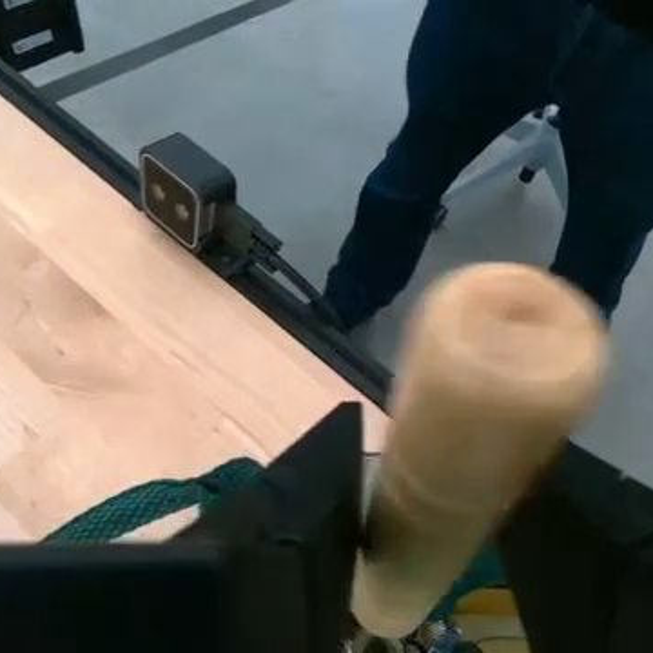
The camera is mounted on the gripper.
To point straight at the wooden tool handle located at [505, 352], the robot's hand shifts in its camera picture up.
